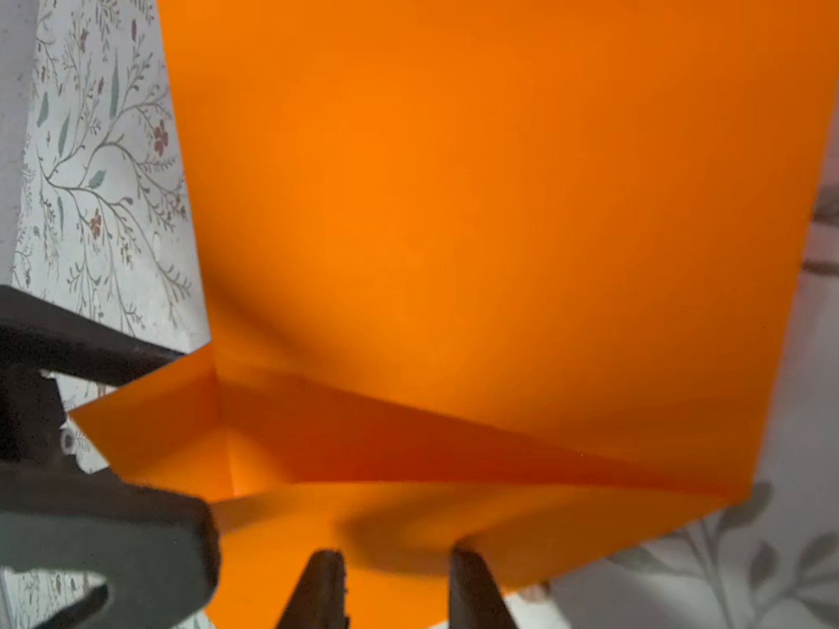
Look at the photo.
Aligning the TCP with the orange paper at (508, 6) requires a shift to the right.
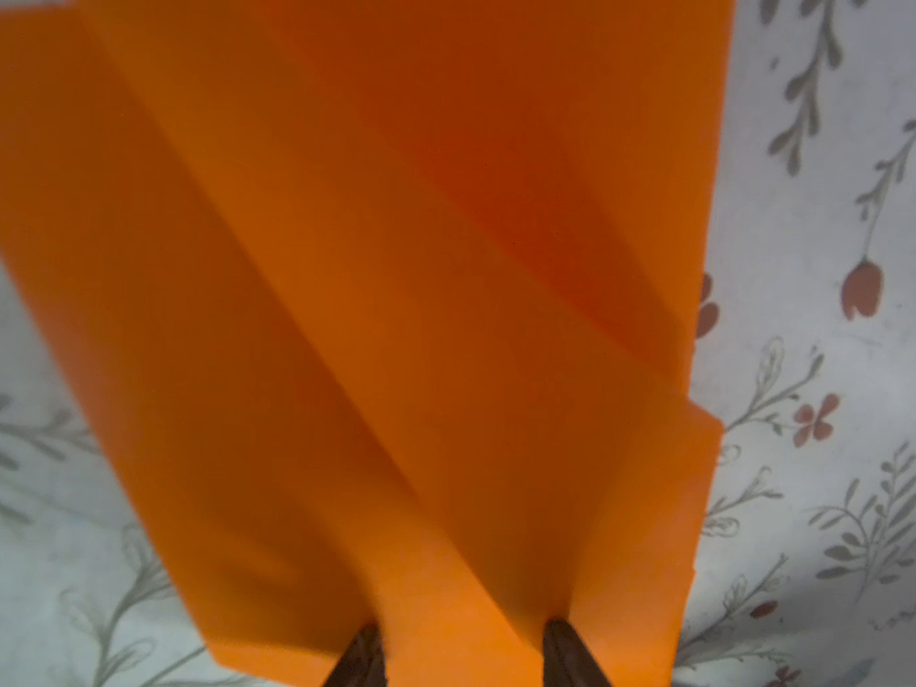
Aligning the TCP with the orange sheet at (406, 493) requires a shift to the left.
